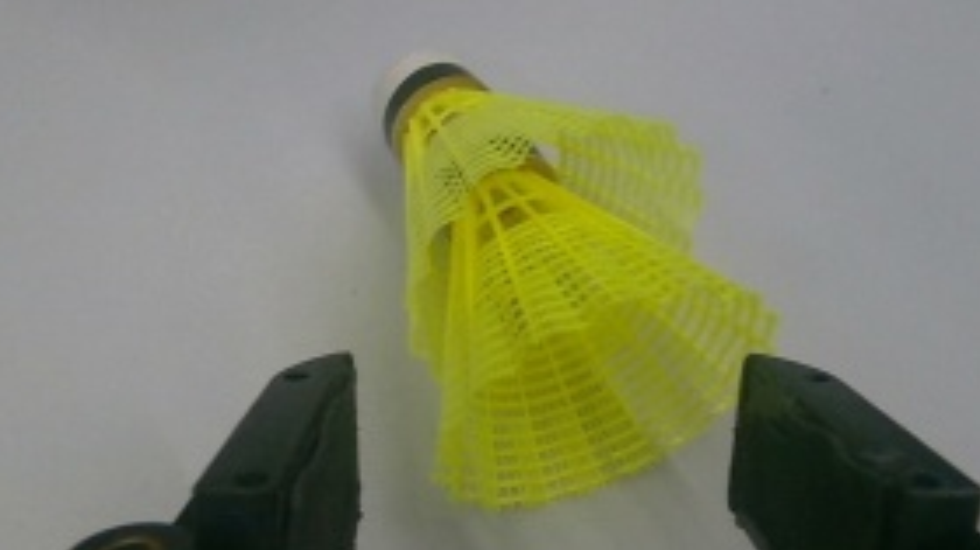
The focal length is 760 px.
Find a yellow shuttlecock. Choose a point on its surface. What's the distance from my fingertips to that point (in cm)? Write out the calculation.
Where the fingertips would meet: at (541, 405), depth: about 11.2 cm
Yellow shuttlecock: at (558, 306), depth: about 12.7 cm
Ahead = object depth - fingertip depth = 12.7 - 11.2 = 1.5 cm
Right of the fingertips: about 0.4 cm
Down from the fingertips: about -1.6 cm
Straight-line distance = sqrt(ahead^2 + right^2 + down^2) = sqrt(1.5^2 + 0.4^2 + (-1.6)^2) = 2.2 cm
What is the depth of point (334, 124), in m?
0.196
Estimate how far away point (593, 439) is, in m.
0.164
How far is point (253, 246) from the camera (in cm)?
17.7
